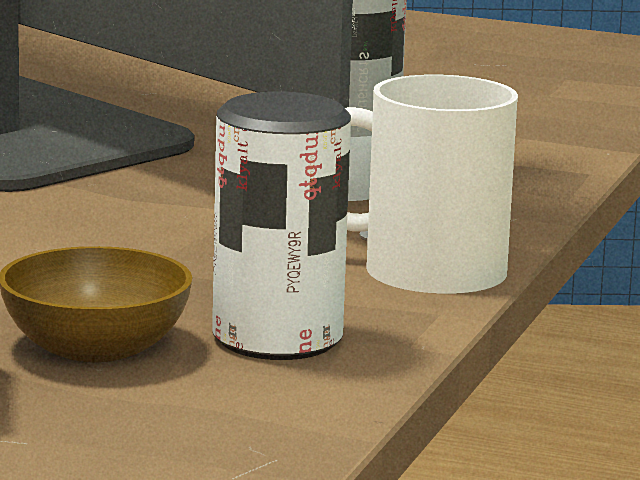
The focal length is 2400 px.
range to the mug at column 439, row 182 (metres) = 1.3
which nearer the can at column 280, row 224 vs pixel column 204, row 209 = can at column 280, row 224
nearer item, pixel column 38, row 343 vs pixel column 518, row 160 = pixel column 38, row 343
